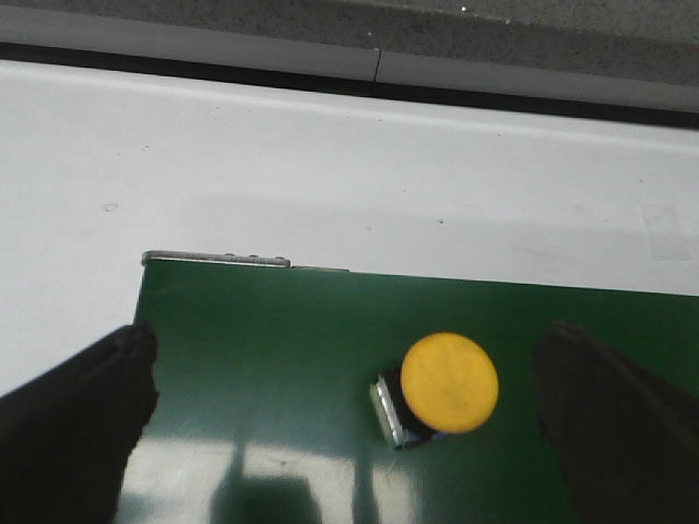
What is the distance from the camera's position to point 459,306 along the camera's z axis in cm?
29.1

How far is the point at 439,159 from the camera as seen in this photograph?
414mm

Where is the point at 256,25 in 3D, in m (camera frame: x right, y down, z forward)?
(-0.065, -0.147, 0.373)

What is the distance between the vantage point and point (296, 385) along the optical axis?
266mm

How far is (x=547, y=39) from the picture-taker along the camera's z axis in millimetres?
370

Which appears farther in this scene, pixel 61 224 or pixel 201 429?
pixel 61 224

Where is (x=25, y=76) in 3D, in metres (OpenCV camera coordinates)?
(-0.243, -0.120, 0.404)

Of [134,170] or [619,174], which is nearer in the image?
[134,170]

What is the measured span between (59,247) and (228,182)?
0.383ft

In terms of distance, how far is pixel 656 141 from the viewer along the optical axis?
44.5cm

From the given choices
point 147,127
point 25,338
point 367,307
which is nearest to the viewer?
point 367,307

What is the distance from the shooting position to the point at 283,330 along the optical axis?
10.89 inches

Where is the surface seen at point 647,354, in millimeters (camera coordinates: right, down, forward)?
(160, 63, 291)

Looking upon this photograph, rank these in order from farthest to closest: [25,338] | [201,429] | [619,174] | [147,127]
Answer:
[619,174]
[147,127]
[25,338]
[201,429]

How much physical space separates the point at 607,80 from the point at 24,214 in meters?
0.433

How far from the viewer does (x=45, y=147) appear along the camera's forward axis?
0.382 m

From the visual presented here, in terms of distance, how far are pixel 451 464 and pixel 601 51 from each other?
0.299 m

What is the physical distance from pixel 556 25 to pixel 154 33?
0.913 feet

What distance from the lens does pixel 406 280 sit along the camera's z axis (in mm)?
294

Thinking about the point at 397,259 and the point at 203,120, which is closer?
the point at 397,259

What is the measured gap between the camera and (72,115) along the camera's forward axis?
0.395m

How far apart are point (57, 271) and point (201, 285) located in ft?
0.417

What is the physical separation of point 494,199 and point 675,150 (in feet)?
0.552
